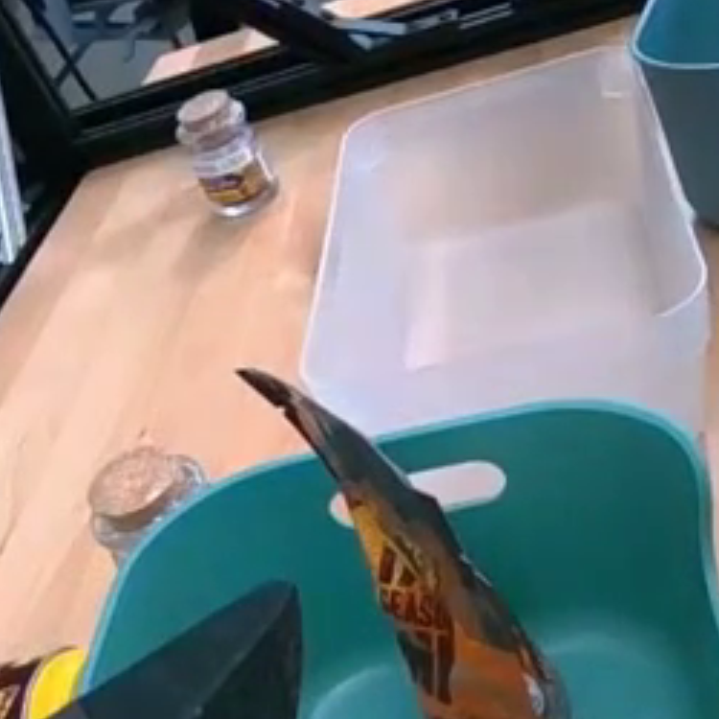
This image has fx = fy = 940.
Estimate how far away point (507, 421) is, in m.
0.231
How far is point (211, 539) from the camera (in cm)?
24.7
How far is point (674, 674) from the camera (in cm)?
25.1
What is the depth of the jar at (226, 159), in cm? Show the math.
Physical span ≈ 6.6 cm
Edge pixels: (198, 97), (251, 212)
Apparent span = √((251 - 198)² + (212 - 97)²) = 127 px
Distance from the camera = focal length · physical span / apparent span = 940 · 6.6 / 127 = 48.9 cm
